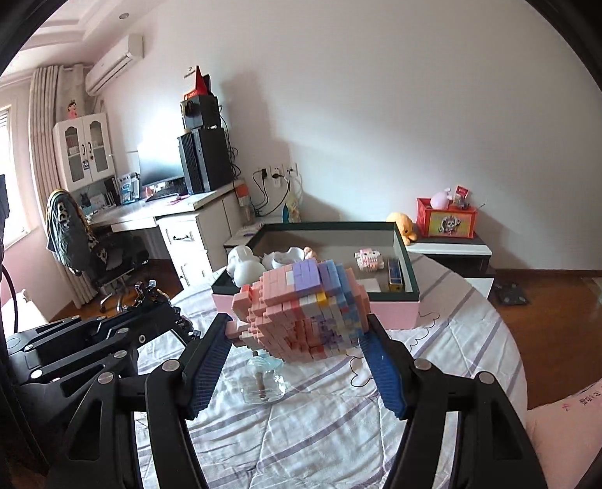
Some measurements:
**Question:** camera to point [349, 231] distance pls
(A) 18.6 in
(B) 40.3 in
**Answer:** A

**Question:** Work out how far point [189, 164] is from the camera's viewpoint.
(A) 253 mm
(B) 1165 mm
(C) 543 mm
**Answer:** B

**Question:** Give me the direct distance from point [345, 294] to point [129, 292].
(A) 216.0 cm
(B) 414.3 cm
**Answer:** A

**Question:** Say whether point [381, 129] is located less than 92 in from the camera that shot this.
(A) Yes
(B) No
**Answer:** A

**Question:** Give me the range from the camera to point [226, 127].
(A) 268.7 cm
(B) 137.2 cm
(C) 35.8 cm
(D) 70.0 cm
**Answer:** B

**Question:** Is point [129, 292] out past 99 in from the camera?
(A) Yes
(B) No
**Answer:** B

